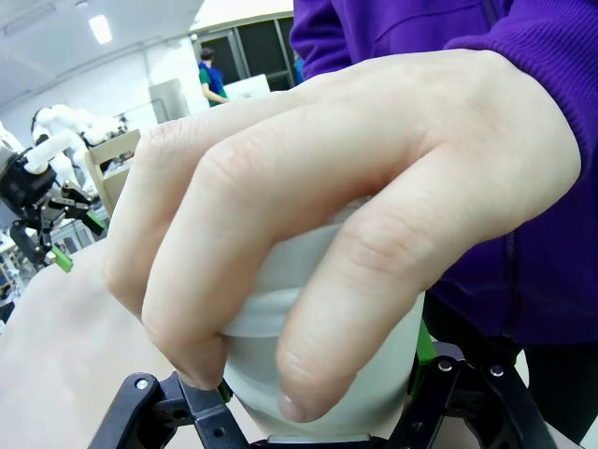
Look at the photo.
Is it point (40, 125) or point (272, 129) that's farther from the camera?
=> I'd go with point (40, 125).
Point (104, 194): how much farther than point (159, 369)? Roughly is fine.
=> It's 133 mm deeper.
What's the distance from my viewpoint to point (462, 212)? Roughly is fine.
=> It's about 61 mm away.
How far does point (40, 125) sit from point (104, 194)? Roughly is fine.
=> They're about 1752 mm apart.
